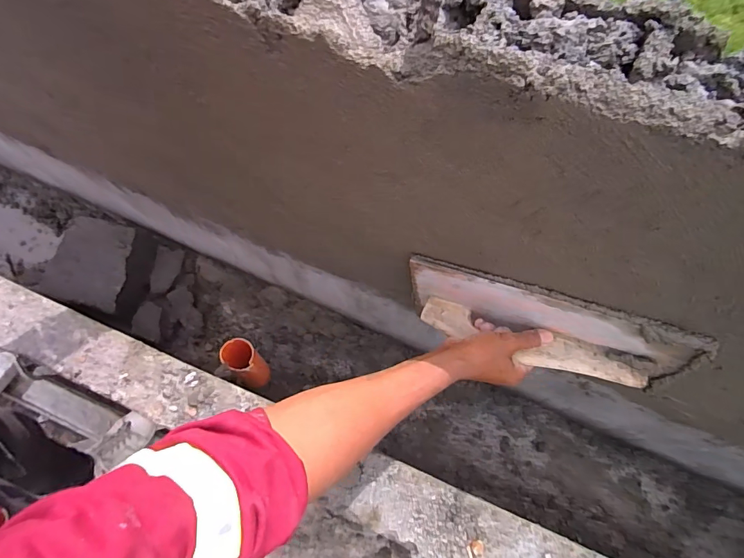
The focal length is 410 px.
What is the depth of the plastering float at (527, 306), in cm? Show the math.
Opposite edges: (408, 268), (716, 355)
True size ≈ 39.9 cm
Size in pixels = √((716 − 408)² + (355 − 268)²) = 320 px
Depth = focal length × true size ÷ size in pixels = 410 × 39.9 ÷ 320 = 51.1 cm
